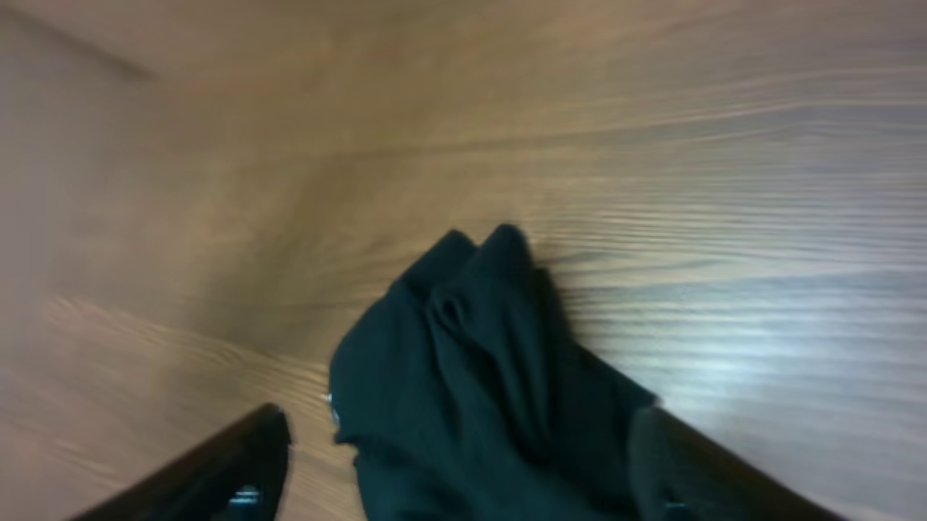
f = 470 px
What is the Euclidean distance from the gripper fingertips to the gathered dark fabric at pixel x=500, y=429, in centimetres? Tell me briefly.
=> Estimated at 13.3 centimeters.
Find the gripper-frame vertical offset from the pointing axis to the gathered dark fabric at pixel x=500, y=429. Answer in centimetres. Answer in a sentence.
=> The gripper should go 9.2 centimeters down.
